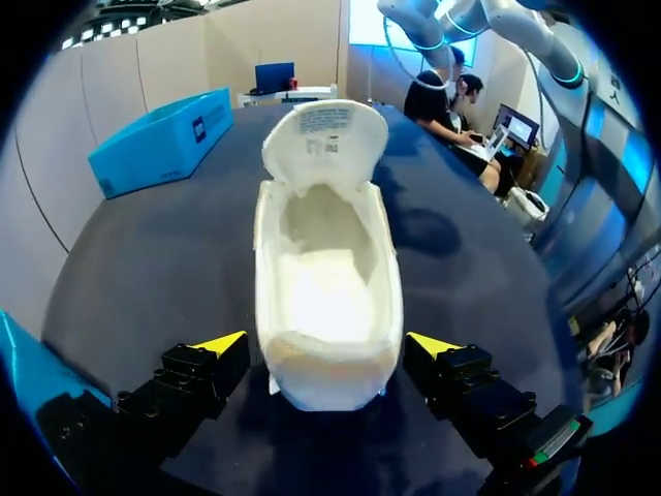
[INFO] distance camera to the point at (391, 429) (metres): 0.131
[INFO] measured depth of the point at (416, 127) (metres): 0.624
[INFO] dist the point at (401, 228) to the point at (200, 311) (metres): 0.261
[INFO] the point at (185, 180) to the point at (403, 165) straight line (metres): 0.445
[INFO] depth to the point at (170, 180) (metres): 0.353
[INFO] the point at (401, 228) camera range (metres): 0.279
